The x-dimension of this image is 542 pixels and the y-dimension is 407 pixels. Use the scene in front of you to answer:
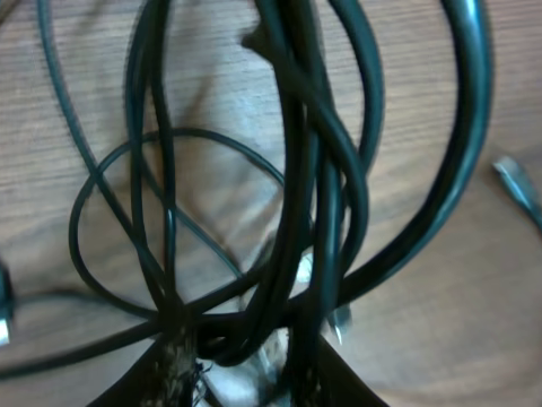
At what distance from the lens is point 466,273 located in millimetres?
203

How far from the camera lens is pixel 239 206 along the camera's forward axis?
0.17 m

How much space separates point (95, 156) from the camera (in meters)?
0.16

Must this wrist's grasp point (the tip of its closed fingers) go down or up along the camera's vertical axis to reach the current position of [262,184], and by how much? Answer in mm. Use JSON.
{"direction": "up", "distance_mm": 43}

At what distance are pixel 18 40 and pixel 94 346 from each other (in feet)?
0.45

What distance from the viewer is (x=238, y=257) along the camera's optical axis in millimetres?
175

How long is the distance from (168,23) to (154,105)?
36mm

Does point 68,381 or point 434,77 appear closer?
point 68,381

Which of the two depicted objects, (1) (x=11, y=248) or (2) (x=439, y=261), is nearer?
(1) (x=11, y=248)

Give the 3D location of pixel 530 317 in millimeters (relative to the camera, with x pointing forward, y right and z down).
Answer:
(215, 146, 64)

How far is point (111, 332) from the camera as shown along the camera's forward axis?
16.6cm

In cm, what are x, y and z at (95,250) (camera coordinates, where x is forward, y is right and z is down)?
(16.0, -7.9, 2.1)

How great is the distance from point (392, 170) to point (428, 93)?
4.2 cm

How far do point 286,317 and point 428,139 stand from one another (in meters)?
0.14

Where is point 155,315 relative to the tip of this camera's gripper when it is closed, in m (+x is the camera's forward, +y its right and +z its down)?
(0.075, -0.048, 0.019)

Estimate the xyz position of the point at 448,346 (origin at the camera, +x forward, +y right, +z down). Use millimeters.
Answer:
(206, 97, 78)

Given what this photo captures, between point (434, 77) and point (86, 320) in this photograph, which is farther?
point (434, 77)

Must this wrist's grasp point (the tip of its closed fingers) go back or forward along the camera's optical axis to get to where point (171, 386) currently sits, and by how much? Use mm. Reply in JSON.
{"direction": "back", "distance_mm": 30}

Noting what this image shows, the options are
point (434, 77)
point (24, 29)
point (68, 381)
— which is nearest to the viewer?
point (24, 29)

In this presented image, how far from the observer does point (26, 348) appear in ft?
0.52

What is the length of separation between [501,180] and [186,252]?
16.7 centimetres

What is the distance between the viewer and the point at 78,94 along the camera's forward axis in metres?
0.15

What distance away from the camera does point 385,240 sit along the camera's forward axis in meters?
0.19

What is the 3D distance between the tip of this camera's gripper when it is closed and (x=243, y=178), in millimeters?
89

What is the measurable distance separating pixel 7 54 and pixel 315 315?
159mm

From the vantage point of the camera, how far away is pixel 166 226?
16.6 cm

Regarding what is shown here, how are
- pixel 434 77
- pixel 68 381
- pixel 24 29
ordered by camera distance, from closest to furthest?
pixel 24 29
pixel 68 381
pixel 434 77
